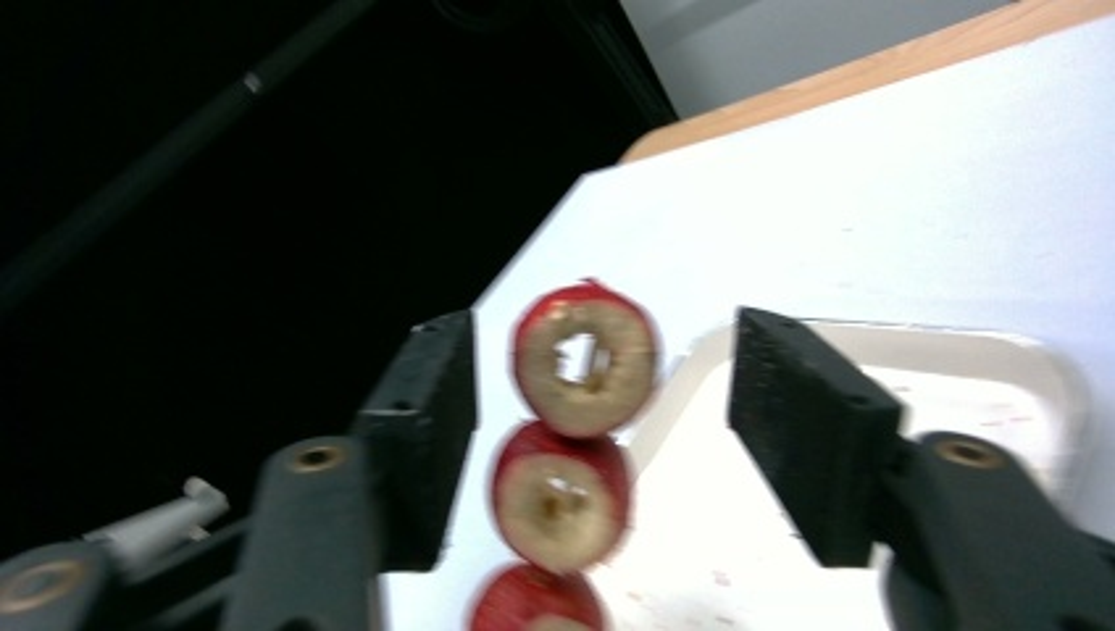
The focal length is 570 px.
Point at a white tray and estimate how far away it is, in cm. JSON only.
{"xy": [711, 569], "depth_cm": 20.3}
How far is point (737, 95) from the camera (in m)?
1.520
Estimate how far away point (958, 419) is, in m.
0.183
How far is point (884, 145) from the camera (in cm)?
31.5
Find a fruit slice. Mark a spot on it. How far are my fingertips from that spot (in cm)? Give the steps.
Where the fingertips would meet: pixel (601, 348), depth ~ 11.2 cm
Fruit slice: pixel (558, 479), depth ~ 11.1 cm
Ahead = object depth - fingertip depth = 11.1 - 11.2 = -0.1 cm
Right of the fingertips ~ -0.8 cm
Down from the fingertips ~ 2.5 cm
Straight-line distance = sqrt(ahead**2 + right**2 + down**2) = sqrt((-0.1)**2 + (-0.8)**2 + 2.5**2) = 2.6 cm
